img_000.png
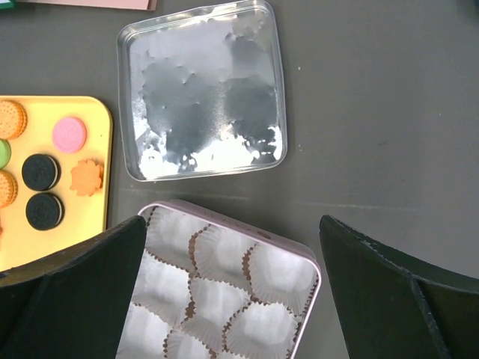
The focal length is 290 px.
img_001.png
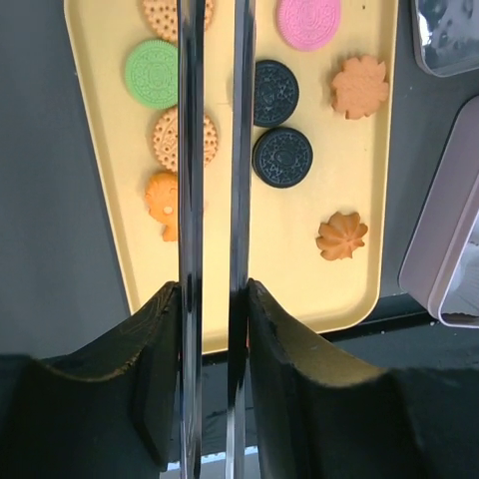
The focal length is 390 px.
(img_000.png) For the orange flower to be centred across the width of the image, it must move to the right.
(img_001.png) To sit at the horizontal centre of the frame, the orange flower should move left.
